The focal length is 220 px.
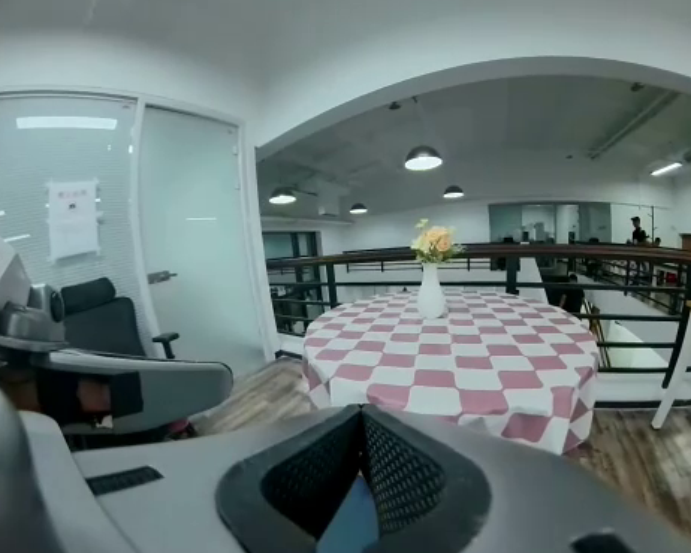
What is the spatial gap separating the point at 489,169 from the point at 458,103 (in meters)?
2.077

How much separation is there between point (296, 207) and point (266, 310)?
368.0 centimetres

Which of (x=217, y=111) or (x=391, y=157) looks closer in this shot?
(x=217, y=111)

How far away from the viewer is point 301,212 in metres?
5.318

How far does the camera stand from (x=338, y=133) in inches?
149.11

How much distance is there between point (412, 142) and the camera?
4.010 meters

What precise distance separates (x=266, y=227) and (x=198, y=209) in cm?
369.9

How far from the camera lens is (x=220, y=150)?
1760mm

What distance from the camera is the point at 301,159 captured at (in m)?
4.634

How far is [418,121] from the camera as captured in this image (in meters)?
3.375

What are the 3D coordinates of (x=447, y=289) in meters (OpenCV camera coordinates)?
(0.568, 0.067, 1.169)

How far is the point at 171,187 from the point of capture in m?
1.434

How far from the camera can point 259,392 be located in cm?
162.5

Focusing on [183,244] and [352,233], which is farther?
[352,233]

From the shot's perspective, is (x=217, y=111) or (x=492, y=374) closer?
(x=492, y=374)

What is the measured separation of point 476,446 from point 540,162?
19.698 ft

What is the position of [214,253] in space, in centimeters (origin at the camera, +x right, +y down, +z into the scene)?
(-109.6, -20.3, 176.2)

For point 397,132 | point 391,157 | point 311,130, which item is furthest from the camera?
point 391,157

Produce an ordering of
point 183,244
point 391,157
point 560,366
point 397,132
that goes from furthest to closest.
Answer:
1. point 391,157
2. point 397,132
3. point 183,244
4. point 560,366

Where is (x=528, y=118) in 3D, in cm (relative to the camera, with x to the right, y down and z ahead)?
(305.5, -279.0, 272.6)

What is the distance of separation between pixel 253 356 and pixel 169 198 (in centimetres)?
154.9

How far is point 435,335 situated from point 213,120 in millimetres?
2370

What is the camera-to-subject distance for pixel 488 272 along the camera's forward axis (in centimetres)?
531.1
